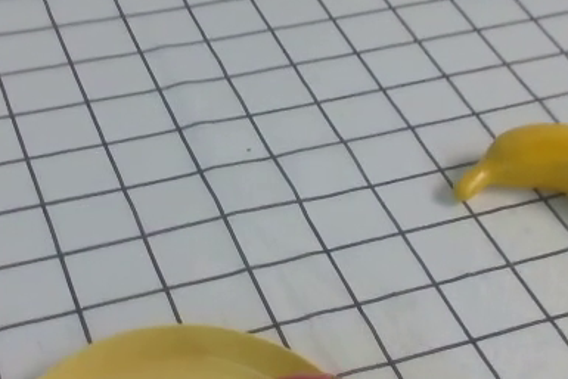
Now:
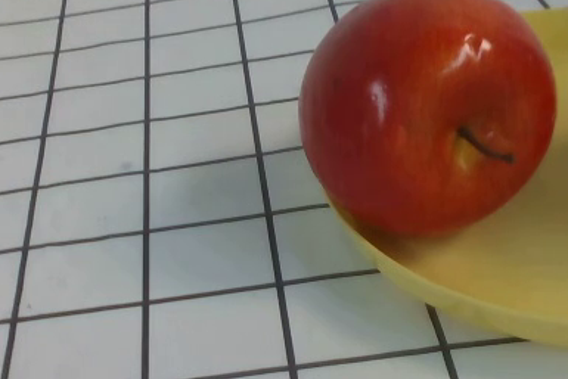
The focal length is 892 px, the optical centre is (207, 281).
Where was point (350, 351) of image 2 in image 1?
out of view
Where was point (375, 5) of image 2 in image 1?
out of view
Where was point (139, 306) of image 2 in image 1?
out of view
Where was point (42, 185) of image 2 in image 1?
out of view
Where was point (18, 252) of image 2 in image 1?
out of view
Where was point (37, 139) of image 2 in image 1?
out of view
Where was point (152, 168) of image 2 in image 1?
out of view
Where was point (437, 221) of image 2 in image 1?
out of view
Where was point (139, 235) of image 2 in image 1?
out of view
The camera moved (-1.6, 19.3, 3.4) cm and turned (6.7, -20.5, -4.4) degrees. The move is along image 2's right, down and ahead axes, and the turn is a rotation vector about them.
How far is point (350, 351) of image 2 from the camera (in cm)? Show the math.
Match in image 1: out of view, so can't triangulate
Estimated depth ~ 28.9 cm
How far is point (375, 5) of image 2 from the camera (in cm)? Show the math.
Match in image 1: out of view, so can't triangulate
Estimated depth ~ 28.3 cm
